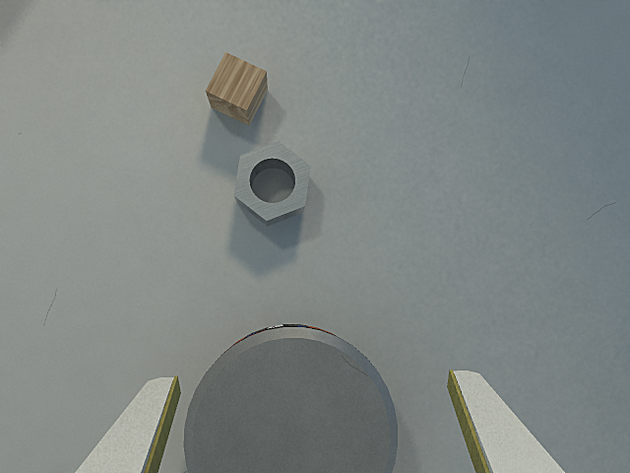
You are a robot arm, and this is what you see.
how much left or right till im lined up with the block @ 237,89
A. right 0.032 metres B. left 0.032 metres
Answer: B. left 0.032 metres
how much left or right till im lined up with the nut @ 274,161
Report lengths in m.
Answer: Left 0.016 metres
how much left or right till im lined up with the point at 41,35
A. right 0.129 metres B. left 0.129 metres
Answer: B. left 0.129 metres
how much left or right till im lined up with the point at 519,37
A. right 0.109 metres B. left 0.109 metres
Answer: A. right 0.109 metres
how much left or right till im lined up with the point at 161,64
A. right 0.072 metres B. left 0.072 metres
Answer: B. left 0.072 metres
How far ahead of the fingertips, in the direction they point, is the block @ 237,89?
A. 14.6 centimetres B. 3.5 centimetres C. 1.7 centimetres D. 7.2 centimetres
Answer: A. 14.6 centimetres
